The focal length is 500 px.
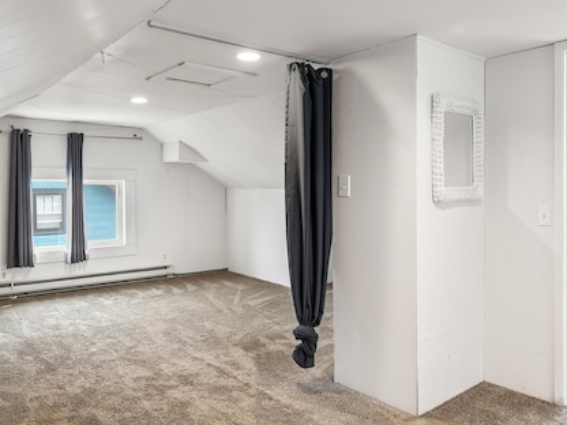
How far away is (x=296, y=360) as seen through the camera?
119 inches

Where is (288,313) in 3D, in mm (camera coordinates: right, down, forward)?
(47, 1008, 4932)

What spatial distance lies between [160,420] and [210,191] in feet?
15.8

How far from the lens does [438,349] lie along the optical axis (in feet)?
9.30

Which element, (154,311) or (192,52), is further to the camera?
(154,311)

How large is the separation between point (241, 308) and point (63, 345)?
1.77 meters

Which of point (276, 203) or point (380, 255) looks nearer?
point (380, 255)

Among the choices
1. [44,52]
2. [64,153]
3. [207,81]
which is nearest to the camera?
[44,52]

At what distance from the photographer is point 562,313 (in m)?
2.84

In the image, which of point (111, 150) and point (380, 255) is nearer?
point (380, 255)

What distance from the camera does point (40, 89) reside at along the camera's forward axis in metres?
3.60

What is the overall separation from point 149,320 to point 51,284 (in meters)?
1.98

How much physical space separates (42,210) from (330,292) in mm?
3627

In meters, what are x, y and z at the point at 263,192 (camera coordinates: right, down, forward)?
(-0.27, -0.26, 6.64)

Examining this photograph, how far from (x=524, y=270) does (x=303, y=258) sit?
1.33 m

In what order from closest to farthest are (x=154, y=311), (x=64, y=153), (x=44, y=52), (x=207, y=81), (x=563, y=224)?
(x=44, y=52) → (x=563, y=224) → (x=207, y=81) → (x=154, y=311) → (x=64, y=153)

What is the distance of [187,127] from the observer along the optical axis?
5.82 m

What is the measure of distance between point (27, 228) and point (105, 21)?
4549mm

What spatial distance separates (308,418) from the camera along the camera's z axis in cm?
270

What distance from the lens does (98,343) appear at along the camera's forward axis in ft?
13.2

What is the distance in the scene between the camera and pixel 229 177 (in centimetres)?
681

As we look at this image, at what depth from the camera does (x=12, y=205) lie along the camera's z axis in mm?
5550

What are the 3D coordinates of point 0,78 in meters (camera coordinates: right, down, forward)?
(-1.16, -0.55, 2.03)
